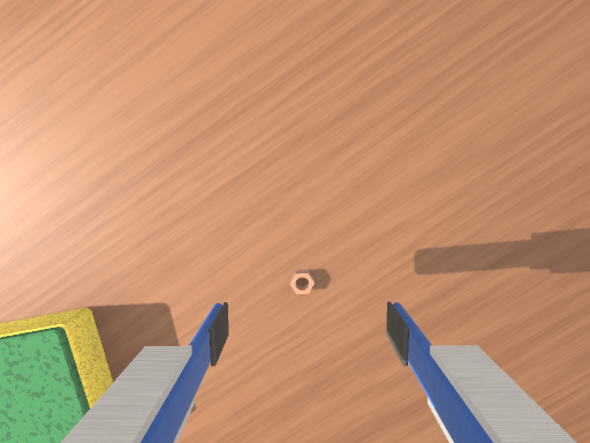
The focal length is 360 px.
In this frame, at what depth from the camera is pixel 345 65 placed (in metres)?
0.20

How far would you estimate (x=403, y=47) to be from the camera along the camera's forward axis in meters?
0.20

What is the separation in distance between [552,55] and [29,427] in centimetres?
35.9

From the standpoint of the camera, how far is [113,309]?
0.739 feet

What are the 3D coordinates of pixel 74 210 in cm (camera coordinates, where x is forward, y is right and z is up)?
(21.5, -13.2, 0.7)

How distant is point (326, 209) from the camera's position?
0.704 feet

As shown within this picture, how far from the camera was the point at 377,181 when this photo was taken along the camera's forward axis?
0.21 metres

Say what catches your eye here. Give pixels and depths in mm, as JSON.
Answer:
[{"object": "nut", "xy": [307, 286], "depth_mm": 218}, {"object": "sponge", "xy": [50, 375], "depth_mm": 197}]

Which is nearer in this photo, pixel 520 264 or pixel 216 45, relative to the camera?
pixel 216 45

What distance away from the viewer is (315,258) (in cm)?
22.0

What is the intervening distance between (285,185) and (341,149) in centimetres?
3.9

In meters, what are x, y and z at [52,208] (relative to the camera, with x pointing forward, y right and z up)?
(0.215, -0.145, 0.008)

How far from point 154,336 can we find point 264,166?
0.13 meters

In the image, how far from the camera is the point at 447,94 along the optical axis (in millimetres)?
204

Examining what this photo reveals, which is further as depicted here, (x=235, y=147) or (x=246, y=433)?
(x=246, y=433)

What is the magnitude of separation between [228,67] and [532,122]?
0.18m

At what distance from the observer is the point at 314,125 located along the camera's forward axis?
0.678ft
